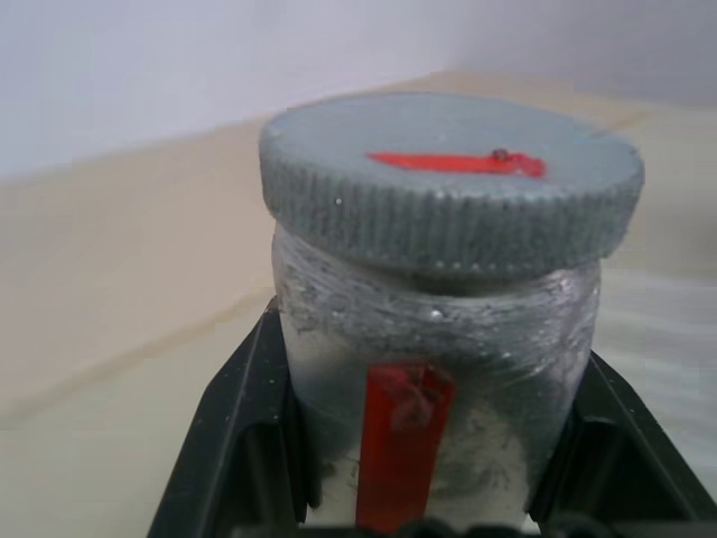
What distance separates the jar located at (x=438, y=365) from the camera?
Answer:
5.4 cm
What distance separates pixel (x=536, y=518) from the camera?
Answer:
6.8 cm
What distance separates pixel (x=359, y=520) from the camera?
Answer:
6.5 cm
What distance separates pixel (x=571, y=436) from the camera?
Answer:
6.3 cm
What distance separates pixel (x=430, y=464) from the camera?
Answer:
5.9 cm
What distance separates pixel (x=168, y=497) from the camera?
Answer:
5.4 cm
